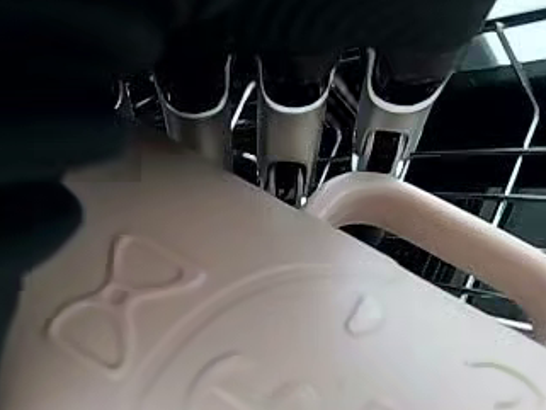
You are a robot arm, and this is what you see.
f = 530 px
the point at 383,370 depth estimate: 0.08 meters.
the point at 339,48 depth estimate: 0.10 meters.
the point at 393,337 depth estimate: 0.08 meters.
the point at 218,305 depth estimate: 0.08 meters.
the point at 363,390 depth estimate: 0.08 meters.
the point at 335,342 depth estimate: 0.08 meters.
